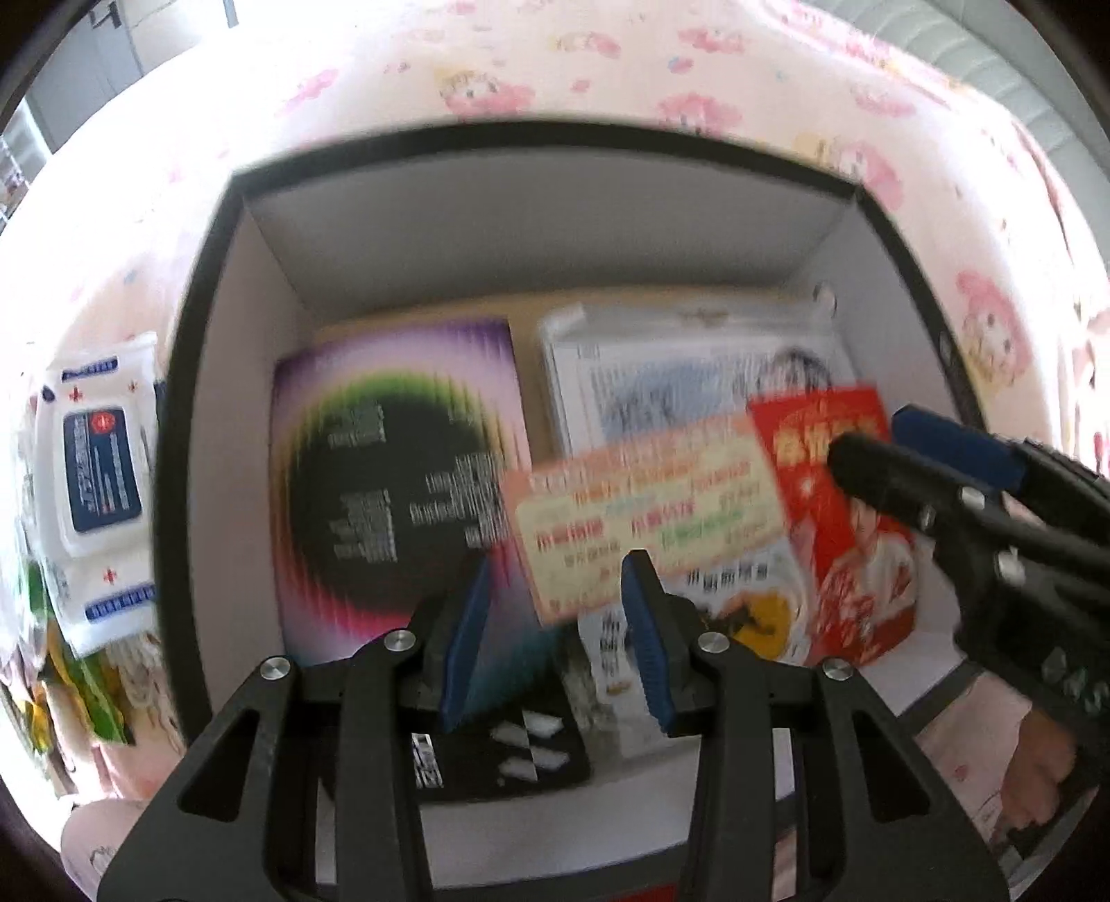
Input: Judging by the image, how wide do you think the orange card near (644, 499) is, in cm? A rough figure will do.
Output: About 5 centimeters.
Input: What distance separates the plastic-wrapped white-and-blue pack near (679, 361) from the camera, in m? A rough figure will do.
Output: About 0.18 meters.
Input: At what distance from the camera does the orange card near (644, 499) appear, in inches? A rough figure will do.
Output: About 6 inches.
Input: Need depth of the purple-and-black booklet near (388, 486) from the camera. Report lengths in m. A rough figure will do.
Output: About 0.15 meters.
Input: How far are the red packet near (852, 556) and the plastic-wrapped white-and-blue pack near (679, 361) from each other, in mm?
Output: About 125 millimeters.
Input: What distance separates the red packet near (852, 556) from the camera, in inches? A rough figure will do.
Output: About 6 inches.
